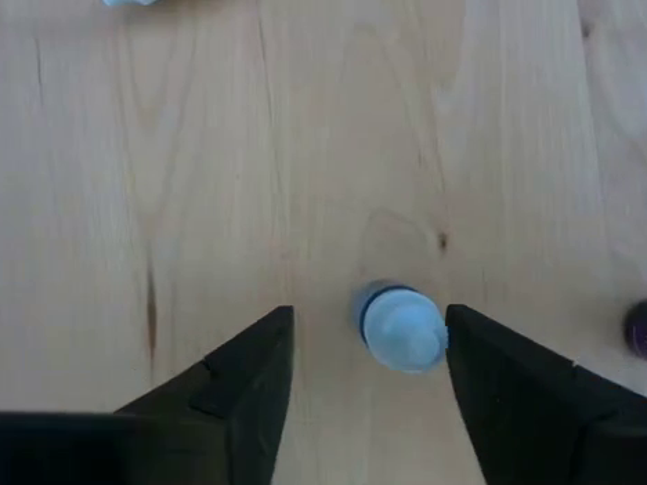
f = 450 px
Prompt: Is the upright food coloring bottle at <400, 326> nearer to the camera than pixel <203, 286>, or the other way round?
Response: the upright food coloring bottle at <400, 326>

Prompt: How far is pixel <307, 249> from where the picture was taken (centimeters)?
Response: 13.6 cm

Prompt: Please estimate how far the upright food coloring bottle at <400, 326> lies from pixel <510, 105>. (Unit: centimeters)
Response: 8.3 cm

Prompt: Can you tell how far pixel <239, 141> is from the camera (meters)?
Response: 0.136 m

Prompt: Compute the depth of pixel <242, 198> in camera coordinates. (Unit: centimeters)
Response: 13.6 cm

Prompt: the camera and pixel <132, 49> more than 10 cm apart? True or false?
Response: true

